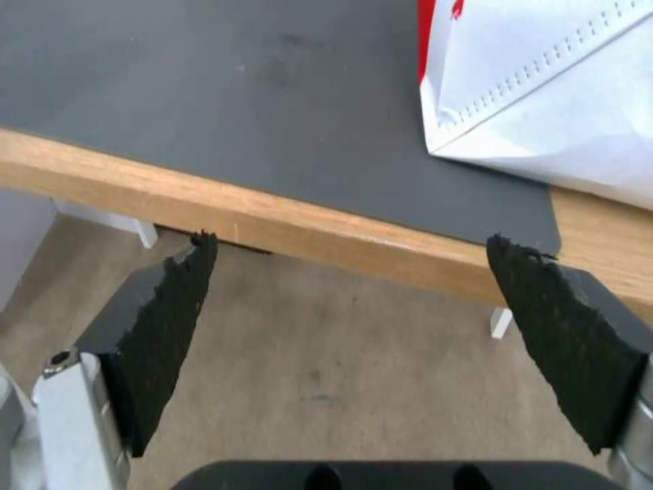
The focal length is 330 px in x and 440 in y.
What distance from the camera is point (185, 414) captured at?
2.952 ft

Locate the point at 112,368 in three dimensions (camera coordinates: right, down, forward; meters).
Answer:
(-0.047, 0.019, 0.072)

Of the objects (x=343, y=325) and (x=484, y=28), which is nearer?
(x=484, y=28)

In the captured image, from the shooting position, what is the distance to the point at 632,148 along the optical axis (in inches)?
7.50

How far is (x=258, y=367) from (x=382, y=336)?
38.2 cm

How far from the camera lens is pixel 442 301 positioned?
3.670ft

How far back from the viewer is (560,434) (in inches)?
35.02

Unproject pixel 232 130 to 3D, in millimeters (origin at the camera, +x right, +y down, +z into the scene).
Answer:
(-76, -70, 263)

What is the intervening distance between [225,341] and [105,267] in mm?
522

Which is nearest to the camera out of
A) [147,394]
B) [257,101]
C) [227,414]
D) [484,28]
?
[147,394]

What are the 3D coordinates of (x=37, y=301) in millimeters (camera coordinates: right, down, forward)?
(-962, 129, 1097)

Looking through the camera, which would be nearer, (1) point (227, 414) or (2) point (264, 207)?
(2) point (264, 207)

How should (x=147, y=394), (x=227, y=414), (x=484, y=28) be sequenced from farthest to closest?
(x=227, y=414), (x=484, y=28), (x=147, y=394)

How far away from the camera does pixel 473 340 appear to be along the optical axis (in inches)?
41.09

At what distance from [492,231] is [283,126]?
0.535 ft

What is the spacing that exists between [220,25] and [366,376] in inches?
31.01

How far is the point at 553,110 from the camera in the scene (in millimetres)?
199

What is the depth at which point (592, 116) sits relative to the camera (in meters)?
0.192

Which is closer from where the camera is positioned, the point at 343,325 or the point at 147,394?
the point at 147,394

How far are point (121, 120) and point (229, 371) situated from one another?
79.9 cm

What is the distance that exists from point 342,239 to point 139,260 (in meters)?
1.207

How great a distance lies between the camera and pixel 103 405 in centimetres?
7.0

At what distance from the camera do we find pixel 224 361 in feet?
3.263
